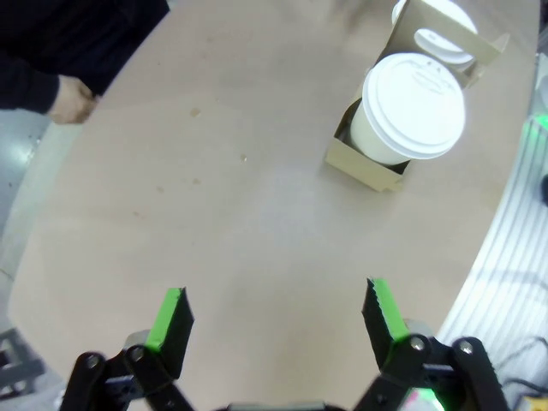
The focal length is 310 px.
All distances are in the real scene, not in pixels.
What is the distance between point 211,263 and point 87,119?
308 mm

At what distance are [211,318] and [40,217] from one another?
329 mm

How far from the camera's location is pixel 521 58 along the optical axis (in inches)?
15.67

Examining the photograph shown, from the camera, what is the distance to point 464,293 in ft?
1.598

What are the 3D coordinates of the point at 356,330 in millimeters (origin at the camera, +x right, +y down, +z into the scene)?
(107, 156, 371)

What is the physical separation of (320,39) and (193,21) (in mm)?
208

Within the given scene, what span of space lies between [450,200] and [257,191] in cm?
26.6

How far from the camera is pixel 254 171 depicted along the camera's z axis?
1.306 ft

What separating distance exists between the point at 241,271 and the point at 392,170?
218 mm

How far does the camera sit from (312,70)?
0.408 meters

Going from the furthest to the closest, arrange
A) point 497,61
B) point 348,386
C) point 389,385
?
1. point 497,61
2. point 348,386
3. point 389,385

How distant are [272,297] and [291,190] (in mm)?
138

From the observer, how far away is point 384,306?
0.115m

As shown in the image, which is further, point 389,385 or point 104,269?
point 104,269

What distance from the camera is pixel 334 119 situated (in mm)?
399

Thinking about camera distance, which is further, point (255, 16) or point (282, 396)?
point (255, 16)

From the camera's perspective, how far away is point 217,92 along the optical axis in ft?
1.352

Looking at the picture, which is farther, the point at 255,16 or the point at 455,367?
the point at 255,16

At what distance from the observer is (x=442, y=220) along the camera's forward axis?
379 millimetres

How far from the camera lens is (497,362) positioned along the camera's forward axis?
1.532ft

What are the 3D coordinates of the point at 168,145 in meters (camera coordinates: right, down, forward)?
(-0.146, -0.089, 0.408)

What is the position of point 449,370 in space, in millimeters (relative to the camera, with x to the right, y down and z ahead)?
(58, 53, 82)

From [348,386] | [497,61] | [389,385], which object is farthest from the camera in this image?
[497,61]
